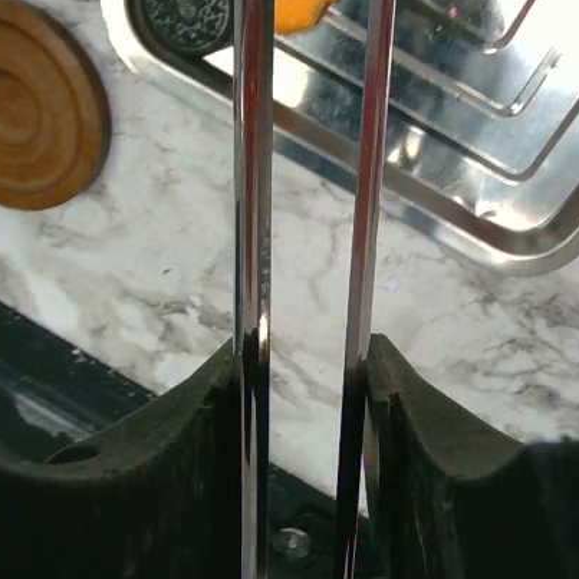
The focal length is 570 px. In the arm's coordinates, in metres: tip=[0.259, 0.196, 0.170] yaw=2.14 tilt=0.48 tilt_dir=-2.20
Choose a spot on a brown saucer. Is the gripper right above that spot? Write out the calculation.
Brown saucer: at (3, 86)
Where the gripper would land: (370, 181)
Gap right in the picture ≈ -0.191 m
Gap up in the picture ≈ 0.044 m
Picture right, in the arm's axes = (cos(yaw), sin(yaw)) = (cos(2.14), sin(2.14)) = (-0.539, 0.842)
Picture up, in the arm's axes = (-sin(yaw), cos(yaw)) = (-0.842, -0.539)
Move = gap right · picture right + gap up · picture up = -0.191 · (-0.539, 0.842) + 0.044 · (-0.842, -0.539) = (0.066, -0.185) m
New position = tip + move = (0.259, 0.196) + (0.066, -0.185) = (0.325, 0.011) m
Length of the move = √(0.066² + (-0.185)²) = 0.196 m
Lined up (within 0.02 m)? 0.196 ≥ 0.02, so no
